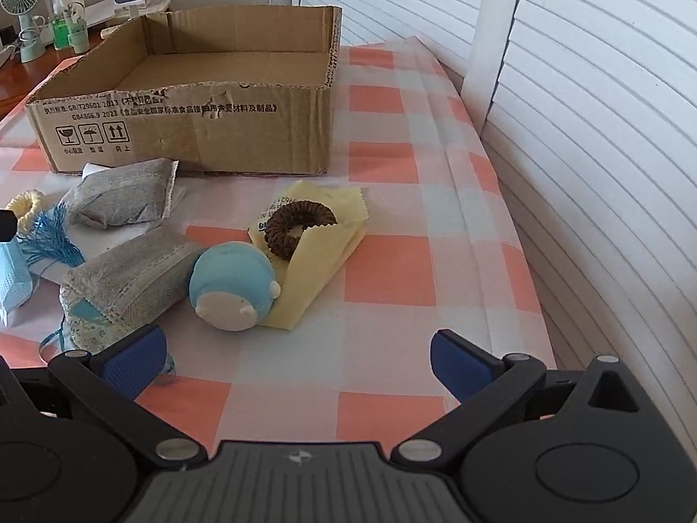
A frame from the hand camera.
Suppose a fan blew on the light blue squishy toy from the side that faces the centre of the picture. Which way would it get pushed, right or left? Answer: left
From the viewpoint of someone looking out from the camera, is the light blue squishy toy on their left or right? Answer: left
